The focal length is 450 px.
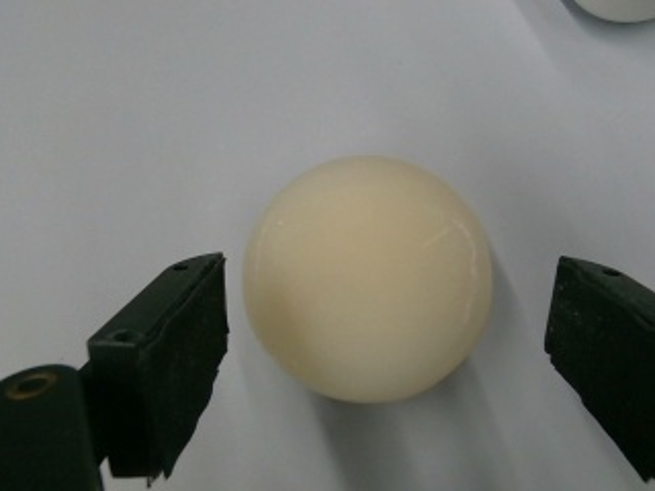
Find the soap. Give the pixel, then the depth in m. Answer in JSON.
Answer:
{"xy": [367, 277], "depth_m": 0.111}

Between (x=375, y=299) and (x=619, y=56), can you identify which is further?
(x=619, y=56)

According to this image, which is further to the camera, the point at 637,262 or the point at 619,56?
the point at 619,56

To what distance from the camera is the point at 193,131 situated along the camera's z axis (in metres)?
0.167

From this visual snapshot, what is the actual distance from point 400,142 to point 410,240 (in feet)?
0.189

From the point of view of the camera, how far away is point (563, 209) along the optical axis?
145 mm

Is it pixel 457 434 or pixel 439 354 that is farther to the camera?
pixel 457 434

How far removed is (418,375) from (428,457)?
3.9 cm

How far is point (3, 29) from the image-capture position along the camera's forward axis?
0.190 metres

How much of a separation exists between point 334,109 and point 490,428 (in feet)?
0.390

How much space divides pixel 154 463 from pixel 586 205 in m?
0.144

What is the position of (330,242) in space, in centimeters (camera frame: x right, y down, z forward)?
(0.1, -0.1, 11.5)

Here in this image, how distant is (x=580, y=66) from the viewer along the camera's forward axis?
6.27 inches

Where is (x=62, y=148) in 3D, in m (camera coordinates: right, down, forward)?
(-0.100, -0.037, 0.171)

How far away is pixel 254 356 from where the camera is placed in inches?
5.59

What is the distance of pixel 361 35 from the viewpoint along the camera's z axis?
6.78 inches

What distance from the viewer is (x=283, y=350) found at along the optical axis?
0.113m

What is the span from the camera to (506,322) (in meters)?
0.137
